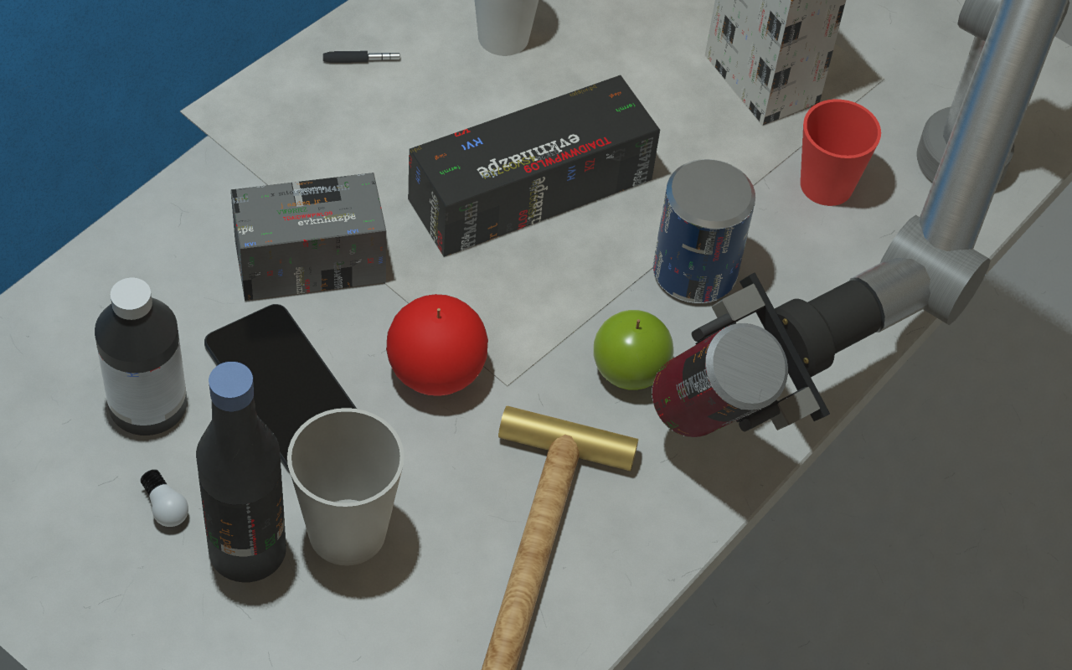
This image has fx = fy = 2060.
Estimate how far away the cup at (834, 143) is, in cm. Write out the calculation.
Physical size ≈ 9.3 cm
Edges: (807, 197), (855, 103)
Size in the image = √((855 − 807)² + (197 − 103)²) = 106 px
Depth = focal length × physical size / size in the image = 2060 × 9.3 / 106 = 180.7 cm
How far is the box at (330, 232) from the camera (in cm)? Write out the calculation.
Physical size ≈ 12.2 cm
Edges: (235, 245), (384, 226)
Size in the image = √((384 − 235)² + (245 − 226)²) = 150 px
Depth = focal length × physical size / size in the image = 2060 × 12.2 / 150 = 167.5 cm
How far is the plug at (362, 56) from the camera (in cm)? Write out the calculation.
Physical size ≈ 7.1 cm
Edges: (322, 56), (399, 56)
Size in the image = 399 − 322 = 77 px
Depth = focal length × physical size / size in the image = 2060 × 7.1 / 77 = 189.9 cm
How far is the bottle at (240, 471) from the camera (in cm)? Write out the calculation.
Physical size ≈ 5.8 cm
Edges: (198, 476), (280, 467)
Size in the image = √((280 − 198)² + (476 − 467)²) = 82 px
Depth = focal length × physical size / size in the image = 2060 × 5.8 / 82 = 145.7 cm
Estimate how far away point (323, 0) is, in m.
2.48
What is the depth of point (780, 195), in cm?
184.5
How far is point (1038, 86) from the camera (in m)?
1.94
